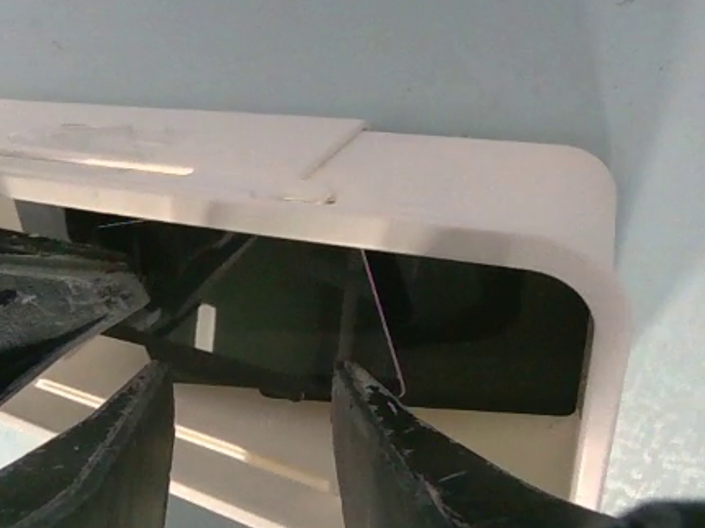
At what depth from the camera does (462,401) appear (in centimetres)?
19.9

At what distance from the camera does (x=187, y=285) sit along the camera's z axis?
0.623ft

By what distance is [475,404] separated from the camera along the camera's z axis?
0.199 m

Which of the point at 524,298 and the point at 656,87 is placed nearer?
the point at 656,87

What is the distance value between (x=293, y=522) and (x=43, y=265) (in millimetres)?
91

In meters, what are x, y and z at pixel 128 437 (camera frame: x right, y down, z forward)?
(-0.032, 0.024, 0.095)

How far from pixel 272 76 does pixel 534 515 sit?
145 mm

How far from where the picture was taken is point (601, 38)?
0.154 m

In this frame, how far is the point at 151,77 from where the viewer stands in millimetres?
205

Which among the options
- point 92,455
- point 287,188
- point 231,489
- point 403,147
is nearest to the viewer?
point 92,455

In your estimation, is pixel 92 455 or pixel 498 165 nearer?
pixel 92 455

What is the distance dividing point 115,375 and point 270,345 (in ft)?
0.219

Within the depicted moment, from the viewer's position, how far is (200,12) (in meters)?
0.189

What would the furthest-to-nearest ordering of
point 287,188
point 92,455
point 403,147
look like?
point 403,147, point 287,188, point 92,455

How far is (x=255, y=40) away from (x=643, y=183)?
0.100 m

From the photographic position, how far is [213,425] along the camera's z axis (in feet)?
0.678

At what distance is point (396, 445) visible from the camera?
97mm

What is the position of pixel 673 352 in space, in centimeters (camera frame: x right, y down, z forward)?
(7.6, 2.1, 17.9)

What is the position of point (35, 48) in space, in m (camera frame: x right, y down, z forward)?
(-0.103, -0.071, 0.219)

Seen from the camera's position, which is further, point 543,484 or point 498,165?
point 543,484

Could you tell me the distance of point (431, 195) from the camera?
0.136 meters

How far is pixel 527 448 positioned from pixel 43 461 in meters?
0.134

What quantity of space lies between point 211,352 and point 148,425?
99 mm
